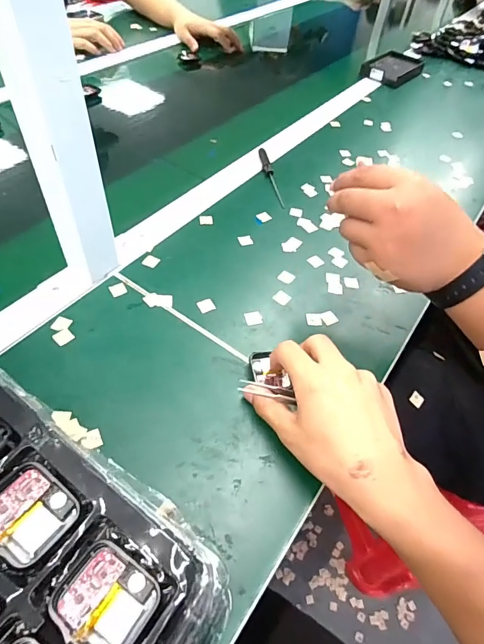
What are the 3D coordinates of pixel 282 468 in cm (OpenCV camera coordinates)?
(3.3, 11.9, 33.1)

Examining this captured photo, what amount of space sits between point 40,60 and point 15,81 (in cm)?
2.7

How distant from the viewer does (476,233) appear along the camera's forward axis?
33.5 centimetres

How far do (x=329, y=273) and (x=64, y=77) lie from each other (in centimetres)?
32.1

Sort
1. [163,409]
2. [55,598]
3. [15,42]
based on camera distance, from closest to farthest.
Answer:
[55,598] → [15,42] → [163,409]

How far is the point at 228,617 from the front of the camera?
0.27 meters

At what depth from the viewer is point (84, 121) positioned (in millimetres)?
329

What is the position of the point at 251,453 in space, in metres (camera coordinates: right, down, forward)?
(0.008, 0.109, 0.338)

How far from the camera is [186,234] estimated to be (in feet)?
1.63

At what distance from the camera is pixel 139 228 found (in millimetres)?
496

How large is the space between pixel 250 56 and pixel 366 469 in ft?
6.40

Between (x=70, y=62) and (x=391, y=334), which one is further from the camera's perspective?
(x=391, y=334)

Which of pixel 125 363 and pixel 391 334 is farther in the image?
pixel 391 334

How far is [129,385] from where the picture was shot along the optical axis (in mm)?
373

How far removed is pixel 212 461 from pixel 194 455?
16 millimetres

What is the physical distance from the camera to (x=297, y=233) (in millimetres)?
520

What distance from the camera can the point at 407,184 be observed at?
322 mm

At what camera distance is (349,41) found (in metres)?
1.72

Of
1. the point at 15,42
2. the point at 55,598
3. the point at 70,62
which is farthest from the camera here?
the point at 70,62

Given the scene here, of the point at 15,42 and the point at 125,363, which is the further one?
the point at 125,363

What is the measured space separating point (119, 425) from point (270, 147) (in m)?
0.48

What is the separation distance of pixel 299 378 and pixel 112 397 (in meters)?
0.17

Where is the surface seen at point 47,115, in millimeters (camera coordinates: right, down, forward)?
(-146, -155, 303)
